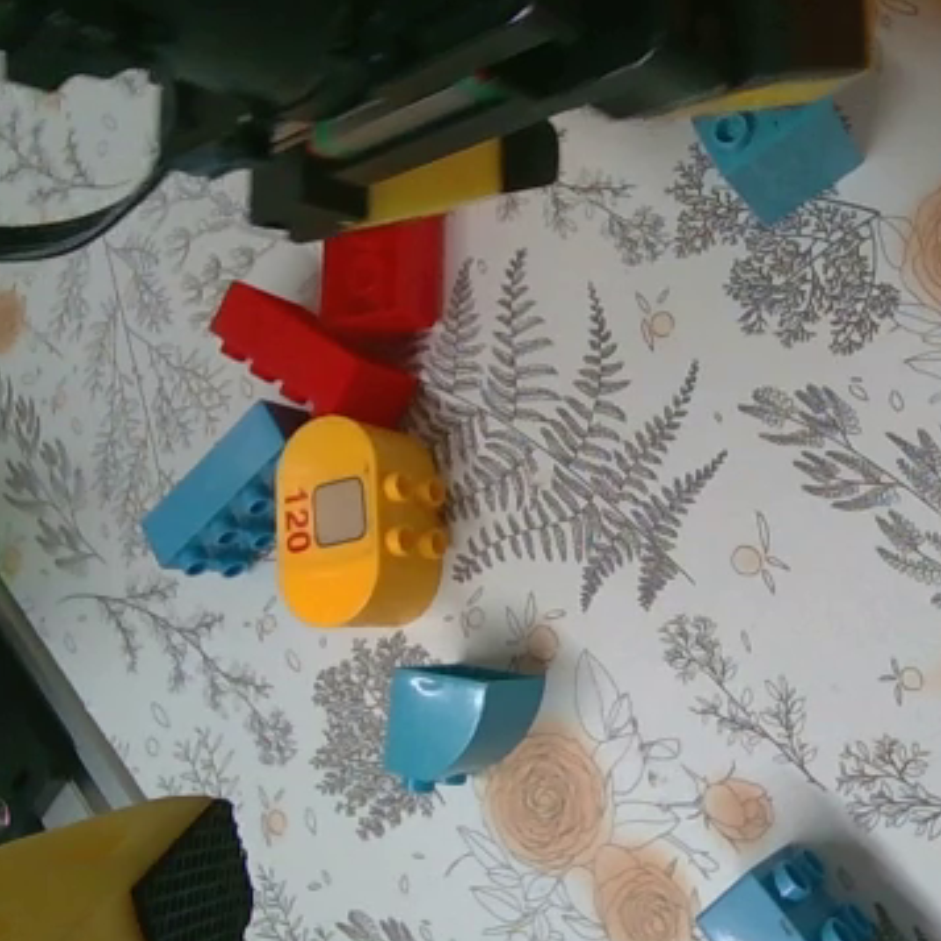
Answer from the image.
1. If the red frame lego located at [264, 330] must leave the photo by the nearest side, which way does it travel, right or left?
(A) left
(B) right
(A) left
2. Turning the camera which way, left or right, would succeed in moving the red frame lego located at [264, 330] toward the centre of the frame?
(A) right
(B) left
(B) left
